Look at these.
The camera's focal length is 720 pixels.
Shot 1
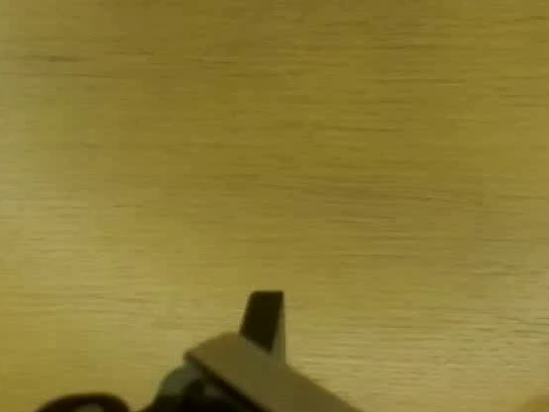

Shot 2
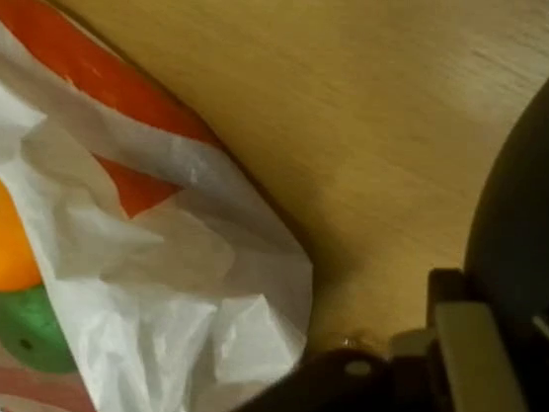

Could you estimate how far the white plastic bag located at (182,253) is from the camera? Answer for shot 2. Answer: I'd say 0.277 m.
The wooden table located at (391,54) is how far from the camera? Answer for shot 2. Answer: 0.273 m from the camera.
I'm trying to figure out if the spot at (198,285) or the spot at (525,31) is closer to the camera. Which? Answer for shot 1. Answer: The spot at (525,31), it seems.
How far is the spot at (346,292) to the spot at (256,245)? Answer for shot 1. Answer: Somewhere around 0.047 m.
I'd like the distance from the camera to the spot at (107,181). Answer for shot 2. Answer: I'd estimate 0.307 m.
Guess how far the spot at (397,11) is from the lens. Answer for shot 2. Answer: Roughly 0.260 m.
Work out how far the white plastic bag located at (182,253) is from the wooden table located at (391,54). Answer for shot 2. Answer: About 0.109 m apart.
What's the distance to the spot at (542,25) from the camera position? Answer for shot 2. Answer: It's roughly 0.237 m from the lens.
